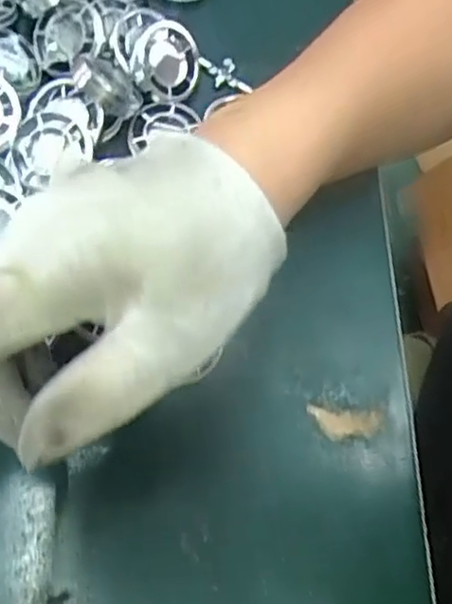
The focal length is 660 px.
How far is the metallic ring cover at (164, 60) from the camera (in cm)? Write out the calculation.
Endpoints: (164, 18), (164, 102)
True size ≈ 4.4 cm
Size in the image = 102 − 18 = 84 px
Depth = focal length × true size ÷ size in the image = 660 × 4.4 ÷ 84 = 34.6 cm
